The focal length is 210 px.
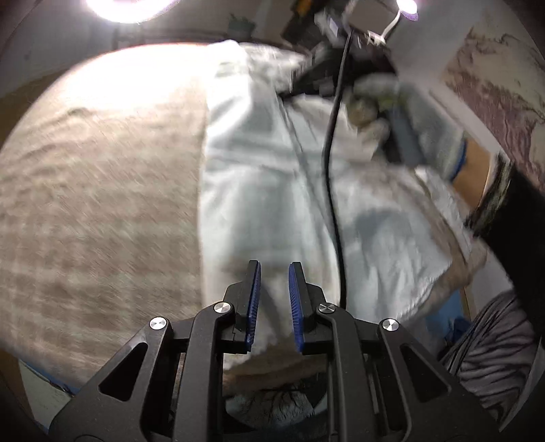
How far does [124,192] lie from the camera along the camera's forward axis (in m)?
0.140

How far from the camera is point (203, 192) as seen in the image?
0.151 m

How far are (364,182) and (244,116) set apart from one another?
0.157 m

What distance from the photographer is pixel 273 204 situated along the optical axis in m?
0.156

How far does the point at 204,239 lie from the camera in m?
0.132

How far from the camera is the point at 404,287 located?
175 mm

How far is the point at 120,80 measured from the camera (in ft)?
0.737

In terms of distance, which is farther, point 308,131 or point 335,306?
point 308,131

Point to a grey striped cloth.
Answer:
(494, 357)

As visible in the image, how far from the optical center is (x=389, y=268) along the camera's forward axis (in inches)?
7.10

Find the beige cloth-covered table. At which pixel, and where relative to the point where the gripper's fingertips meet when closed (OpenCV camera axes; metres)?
(102, 190), offset (-0.147, -0.057, 0.003)

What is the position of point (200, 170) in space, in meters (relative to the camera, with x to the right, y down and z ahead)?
(-0.066, -0.041, 0.175)

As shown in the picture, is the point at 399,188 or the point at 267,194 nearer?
the point at 267,194

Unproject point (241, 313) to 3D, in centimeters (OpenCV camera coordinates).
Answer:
(-1.3, 3.8, 7.5)

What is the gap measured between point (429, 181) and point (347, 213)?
26.7 centimetres

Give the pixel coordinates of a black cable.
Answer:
(327, 176)

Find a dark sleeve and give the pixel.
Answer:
(511, 218)

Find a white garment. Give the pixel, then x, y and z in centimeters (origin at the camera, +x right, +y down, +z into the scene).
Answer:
[273, 177], at (-0.2, -3.2, 16.9)

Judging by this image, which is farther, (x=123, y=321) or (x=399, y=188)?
(x=399, y=188)

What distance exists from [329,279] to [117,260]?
0.151 meters

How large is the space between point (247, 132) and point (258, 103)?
5.7 cm

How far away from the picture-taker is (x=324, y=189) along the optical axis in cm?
19.8
